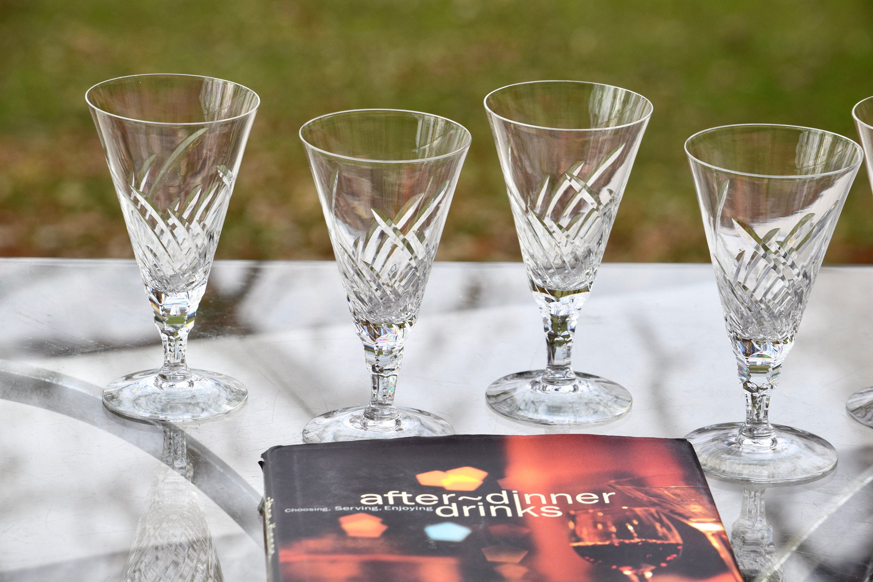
depth of the spot at (36, 383)	72cm
the glass foot at (373, 429) depth from viewpoint	69cm
camera proximity the rim of glass at (777, 175) vs the spot at (256, 345)	the rim of glass at (777, 175)
distance camera to the glass stem at (759, 386)	68cm
distance between the glass stem at (759, 386) and the glass foot at (373, 429)	16cm
